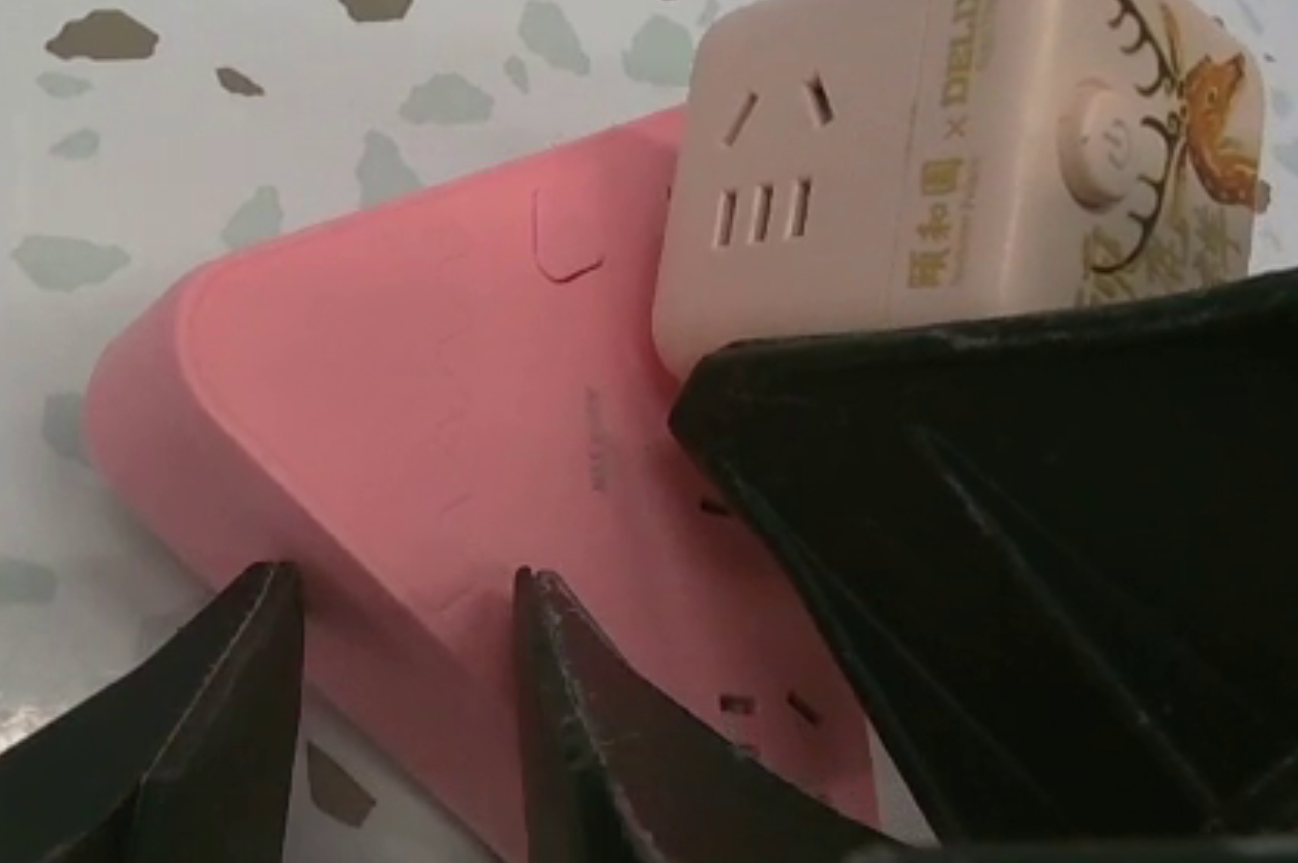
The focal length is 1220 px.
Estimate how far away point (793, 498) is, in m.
0.143
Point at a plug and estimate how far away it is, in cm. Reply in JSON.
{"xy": [951, 138], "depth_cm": 13.6}
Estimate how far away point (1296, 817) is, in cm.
9.6
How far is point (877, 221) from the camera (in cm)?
14.1
